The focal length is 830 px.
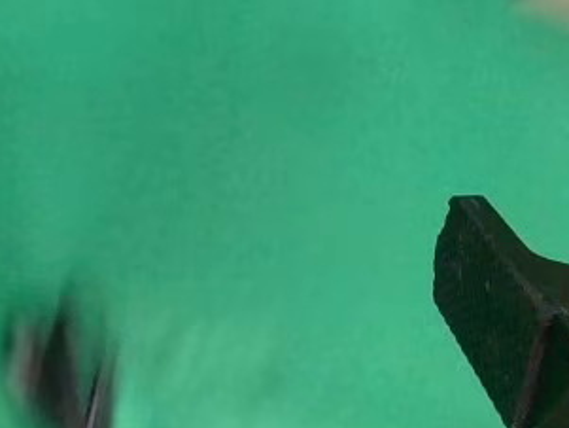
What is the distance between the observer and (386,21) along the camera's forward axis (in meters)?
0.318

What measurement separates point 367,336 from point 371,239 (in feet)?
0.119

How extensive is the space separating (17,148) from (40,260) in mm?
39

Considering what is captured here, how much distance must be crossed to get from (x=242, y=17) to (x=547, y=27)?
125mm

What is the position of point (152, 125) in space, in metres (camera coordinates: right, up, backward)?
(-0.047, 0.031, -0.287)

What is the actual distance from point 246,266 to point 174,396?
5.3 cm

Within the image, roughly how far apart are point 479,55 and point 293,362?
0.449ft

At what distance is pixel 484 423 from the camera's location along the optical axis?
1.124 feet

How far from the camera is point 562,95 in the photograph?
1.141 feet

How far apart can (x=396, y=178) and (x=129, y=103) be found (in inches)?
4.16

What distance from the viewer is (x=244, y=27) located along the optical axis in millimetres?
298

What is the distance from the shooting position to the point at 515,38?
339mm

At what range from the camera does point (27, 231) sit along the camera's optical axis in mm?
273

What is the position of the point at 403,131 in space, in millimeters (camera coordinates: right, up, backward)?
(43, 31, -324)

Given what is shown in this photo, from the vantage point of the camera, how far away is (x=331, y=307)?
1.040 ft

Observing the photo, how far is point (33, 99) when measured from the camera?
271mm

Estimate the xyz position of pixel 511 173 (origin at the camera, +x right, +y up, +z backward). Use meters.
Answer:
(0.085, 0.016, -0.341)

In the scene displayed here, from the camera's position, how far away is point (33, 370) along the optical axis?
10.88 inches
